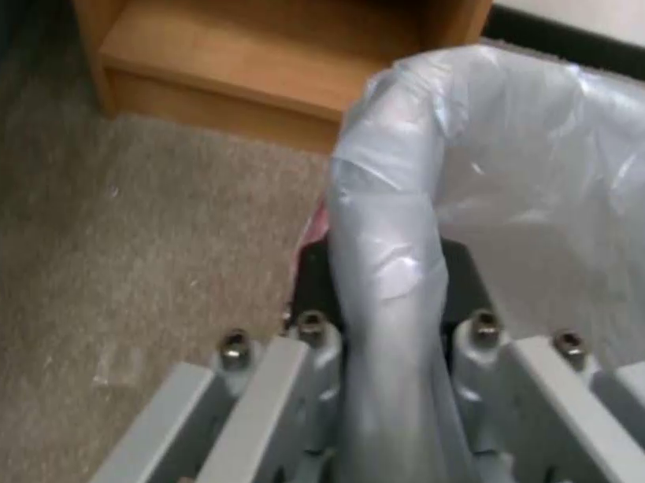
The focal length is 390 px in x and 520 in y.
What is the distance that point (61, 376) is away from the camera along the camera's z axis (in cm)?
32.6

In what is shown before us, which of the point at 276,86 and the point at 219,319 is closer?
the point at 219,319

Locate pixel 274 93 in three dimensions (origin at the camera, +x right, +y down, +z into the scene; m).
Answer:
(-0.053, -0.124, 0.431)

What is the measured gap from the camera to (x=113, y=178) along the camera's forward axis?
16.34 inches

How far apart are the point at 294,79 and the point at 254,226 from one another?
0.139 meters

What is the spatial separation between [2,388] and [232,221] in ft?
0.702

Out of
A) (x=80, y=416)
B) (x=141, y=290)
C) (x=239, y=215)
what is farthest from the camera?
(x=239, y=215)

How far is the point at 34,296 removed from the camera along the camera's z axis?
348 millimetres

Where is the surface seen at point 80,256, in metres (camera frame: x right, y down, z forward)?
(-0.227, 0.011, 0.372)

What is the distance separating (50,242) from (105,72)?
0.482ft

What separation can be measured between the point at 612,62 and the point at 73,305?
90.9cm

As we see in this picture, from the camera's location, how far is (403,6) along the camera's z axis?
0.550m

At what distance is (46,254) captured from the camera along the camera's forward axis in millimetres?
367

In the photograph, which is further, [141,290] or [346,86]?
[346,86]

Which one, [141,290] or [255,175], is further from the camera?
[255,175]

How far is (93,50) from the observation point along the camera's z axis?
402 millimetres

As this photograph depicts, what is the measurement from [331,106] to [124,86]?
0.759ft

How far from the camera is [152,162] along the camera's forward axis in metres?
0.434

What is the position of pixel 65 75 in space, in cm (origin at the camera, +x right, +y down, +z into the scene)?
(-30.0, -14.6, 46.1)

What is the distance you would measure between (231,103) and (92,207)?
0.538 feet

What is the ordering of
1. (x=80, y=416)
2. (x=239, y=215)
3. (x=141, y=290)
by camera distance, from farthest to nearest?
(x=239, y=215) → (x=141, y=290) → (x=80, y=416)

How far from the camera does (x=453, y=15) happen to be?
1.354ft

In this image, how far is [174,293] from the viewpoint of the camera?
373mm
